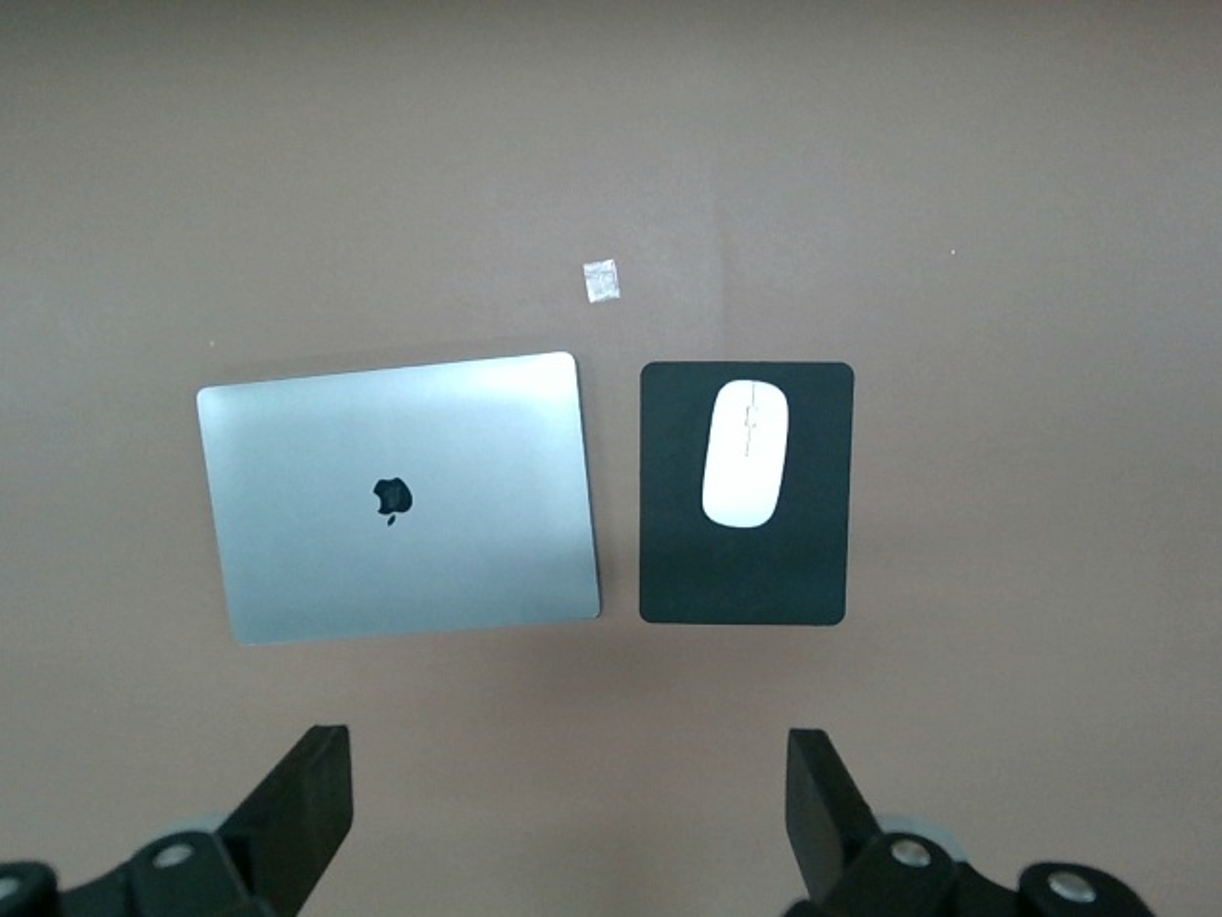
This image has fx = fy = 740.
Let me know the length of the mouse at x=749, y=428.
Answer:
~116 mm
will need to grip the mouse at x=749, y=428, how wide is it
Answer:
~58 mm
In this picture, how far from the camera is the mouse at x=749, y=428?
Answer:
~573 mm
